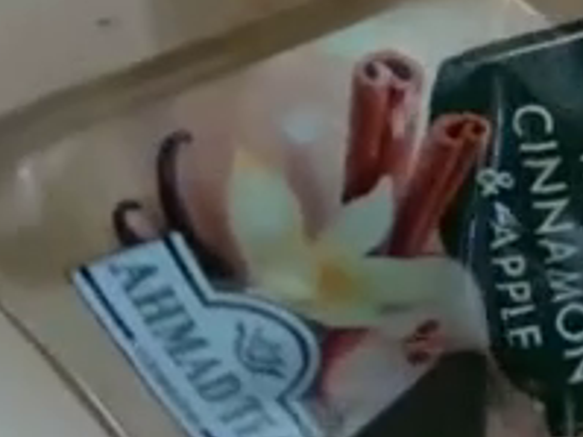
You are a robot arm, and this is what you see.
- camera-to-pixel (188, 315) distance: 9 cm.
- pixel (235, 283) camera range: 9 cm.
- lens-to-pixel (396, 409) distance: 9 cm.
